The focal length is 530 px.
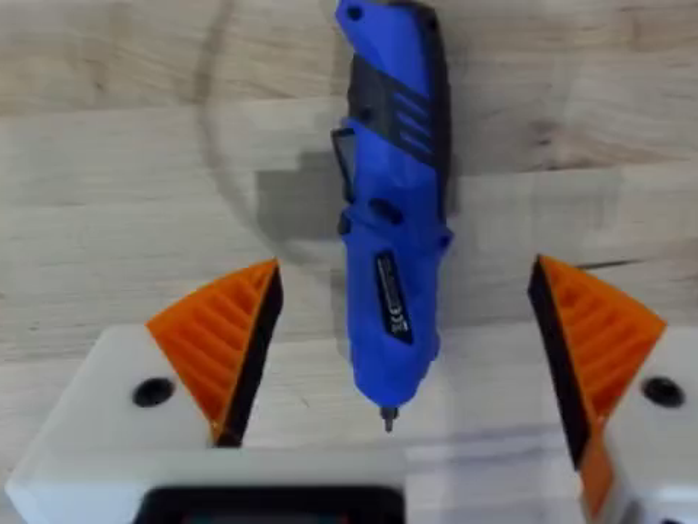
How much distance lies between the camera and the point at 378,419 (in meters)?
0.337

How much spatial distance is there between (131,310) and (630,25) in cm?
30.0

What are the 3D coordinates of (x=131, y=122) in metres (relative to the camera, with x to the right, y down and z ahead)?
(-0.105, -0.068, 0.268)

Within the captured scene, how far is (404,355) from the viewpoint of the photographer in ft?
0.873

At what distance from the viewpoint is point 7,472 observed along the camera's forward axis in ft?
1.169

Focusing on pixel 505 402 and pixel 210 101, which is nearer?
pixel 210 101

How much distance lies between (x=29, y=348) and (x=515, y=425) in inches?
11.59

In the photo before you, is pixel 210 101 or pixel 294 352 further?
pixel 294 352

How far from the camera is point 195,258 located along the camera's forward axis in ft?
0.968

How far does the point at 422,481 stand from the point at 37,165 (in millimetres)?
294

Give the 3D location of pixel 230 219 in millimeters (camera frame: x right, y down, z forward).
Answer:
(-62, -23, 286)

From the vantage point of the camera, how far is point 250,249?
0.292 m

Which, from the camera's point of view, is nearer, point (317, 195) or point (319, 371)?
point (317, 195)

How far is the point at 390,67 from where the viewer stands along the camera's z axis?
22.2 centimetres

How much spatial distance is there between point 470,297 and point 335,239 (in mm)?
85

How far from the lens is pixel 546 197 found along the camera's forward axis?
279mm

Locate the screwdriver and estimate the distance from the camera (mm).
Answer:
[391,232], 244 mm

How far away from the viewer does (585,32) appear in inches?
9.73
